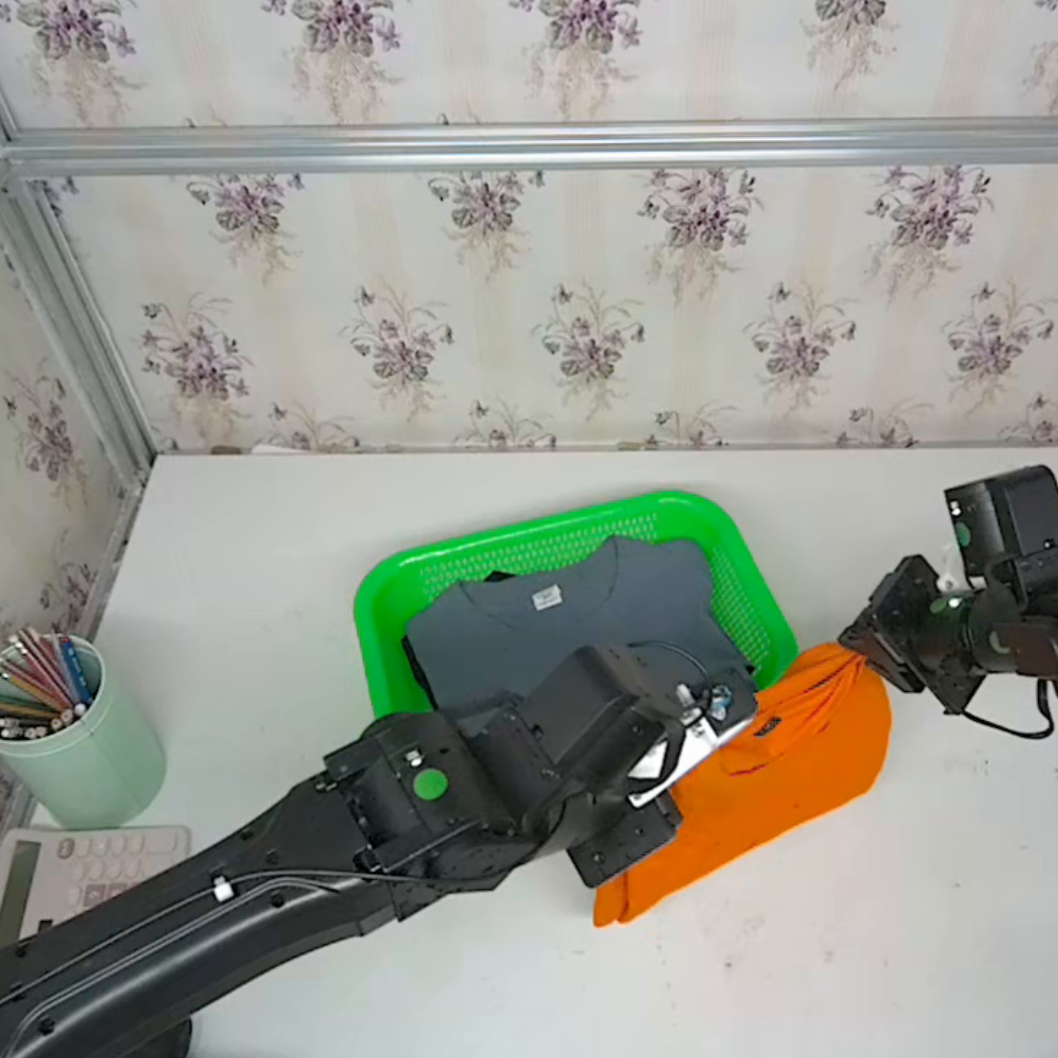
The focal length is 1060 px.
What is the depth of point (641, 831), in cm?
62.3
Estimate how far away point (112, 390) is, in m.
1.168
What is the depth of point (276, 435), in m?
1.249
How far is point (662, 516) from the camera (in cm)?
106.5
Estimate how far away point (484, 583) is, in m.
1.046
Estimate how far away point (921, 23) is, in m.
0.916
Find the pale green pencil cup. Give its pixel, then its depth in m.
(49, 706), 0.892 m
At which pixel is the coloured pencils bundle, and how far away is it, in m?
(41, 684), 0.883 m
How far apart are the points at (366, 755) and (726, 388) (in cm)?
81.6
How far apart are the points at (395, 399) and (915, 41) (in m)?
0.653
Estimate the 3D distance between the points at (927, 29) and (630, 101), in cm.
26.5
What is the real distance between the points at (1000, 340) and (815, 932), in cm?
68.1
